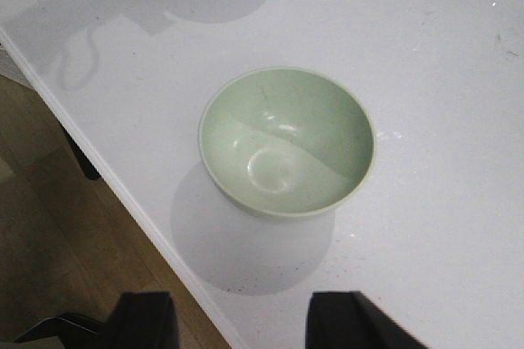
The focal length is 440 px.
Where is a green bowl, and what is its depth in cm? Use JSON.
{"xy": [285, 136], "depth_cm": 38.8}
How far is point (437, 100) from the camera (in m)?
0.426
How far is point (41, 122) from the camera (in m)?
1.296
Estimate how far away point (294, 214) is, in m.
0.305
